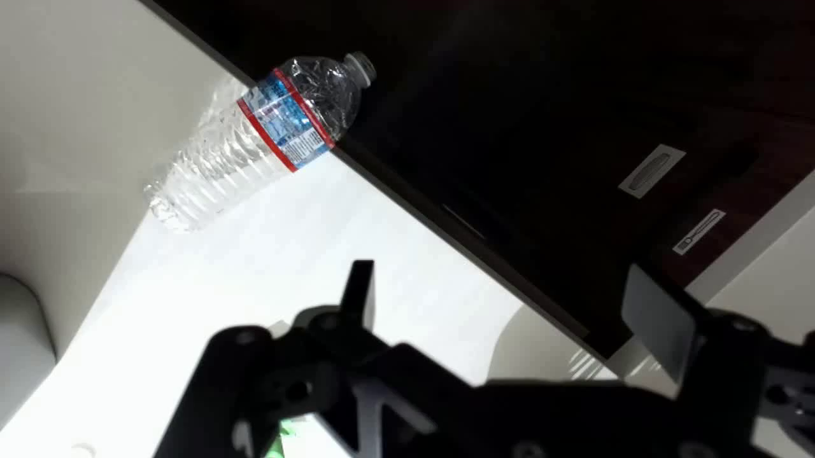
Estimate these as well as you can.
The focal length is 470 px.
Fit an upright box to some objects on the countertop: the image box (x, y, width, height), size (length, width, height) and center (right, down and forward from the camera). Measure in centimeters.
- clear plastic water bottle: [145, 52, 231, 181], [22.2, 6.7, 5.9], [-12.2, -6.5, 37.1] cm

